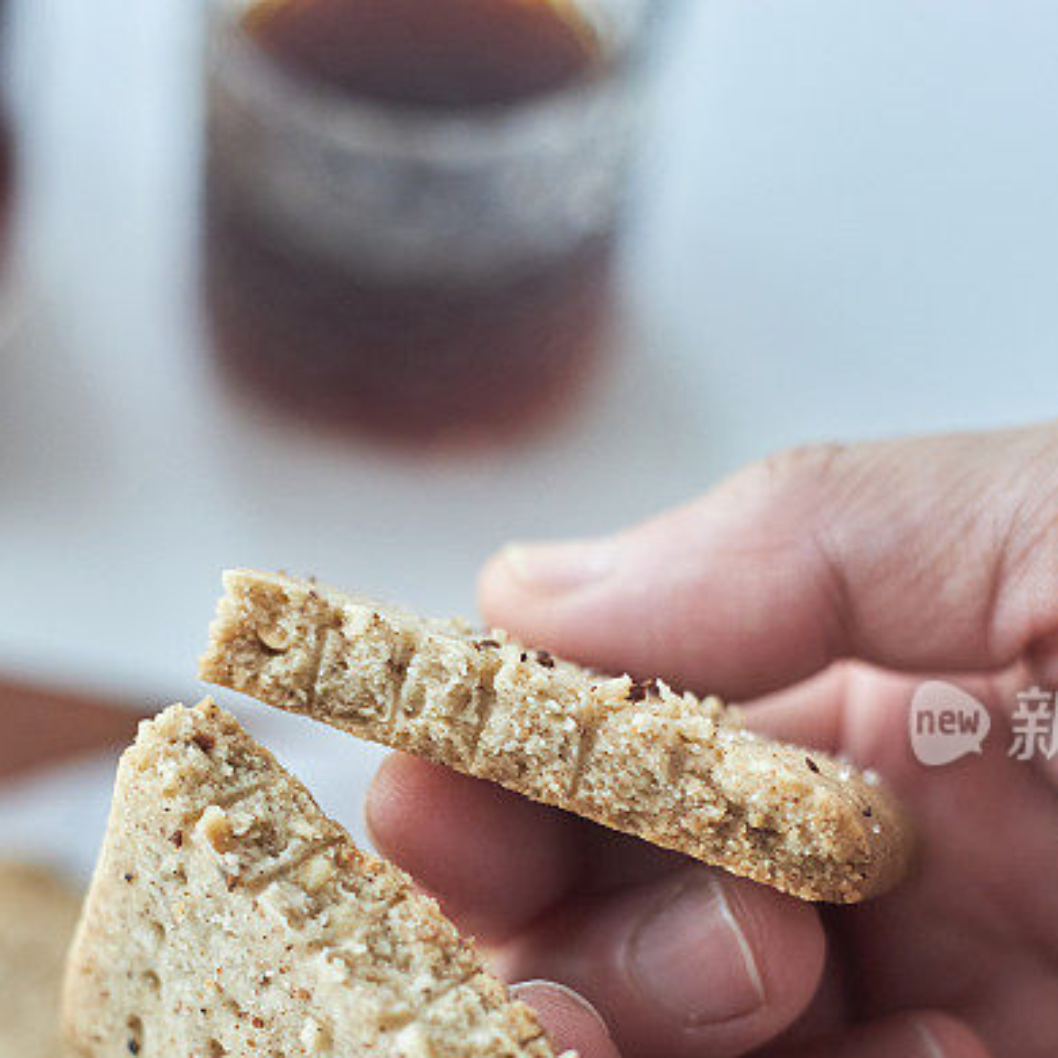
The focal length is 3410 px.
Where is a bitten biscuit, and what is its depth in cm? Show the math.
Location: (560, 736)
Endpoints: (218, 611), (907, 855)
Span in pixels = √((907 - 218)² + (855 - 611)²) = 731 px
True span ≈ 5.2 cm
Depth = focal length × true span / span in pixels = 3410 × 5.2 / 731 = 24.3 cm
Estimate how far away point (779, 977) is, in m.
0.274
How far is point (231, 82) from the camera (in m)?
0.347
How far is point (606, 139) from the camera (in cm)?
34.8
